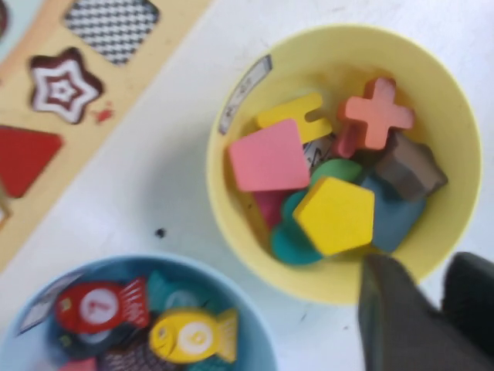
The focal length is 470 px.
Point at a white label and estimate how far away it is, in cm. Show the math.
Position in the image: (243, 93)
Endpoints: (217, 129), (270, 55)
Apparent size = sqrt((270 - 217)^2 + (129 - 55)^2) = 91 px
Actual size: about 3.8 cm
Depth = focal length * actual size / apparent size = 470 * 3.8 / 91 = 19.6 cm
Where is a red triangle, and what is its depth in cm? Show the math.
Position in the image: (22, 154)
Endpoints: (21, 196), (31, 131)
Apparent size = sqrt((31 - 21)^2 + (196 - 131)^2) = 66 px
Actual size: about 3.1 cm
Depth = focal length * actual size / apparent size = 470 * 3.1 / 66 = 22.1 cm
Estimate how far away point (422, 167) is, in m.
0.216
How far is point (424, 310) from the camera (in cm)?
8.3
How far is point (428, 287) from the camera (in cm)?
25.8
